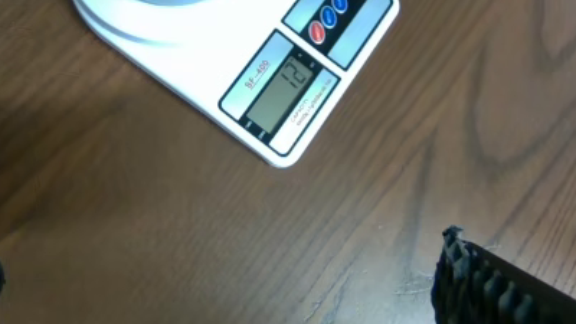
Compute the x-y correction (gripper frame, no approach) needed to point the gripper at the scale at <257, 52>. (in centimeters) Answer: 2.4 cm right / 3.5 cm down
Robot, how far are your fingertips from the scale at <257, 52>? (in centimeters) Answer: roughly 22.4 cm
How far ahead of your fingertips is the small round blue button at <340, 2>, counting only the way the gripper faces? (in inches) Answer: roughly 9.9 in
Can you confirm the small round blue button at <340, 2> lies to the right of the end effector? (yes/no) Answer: yes
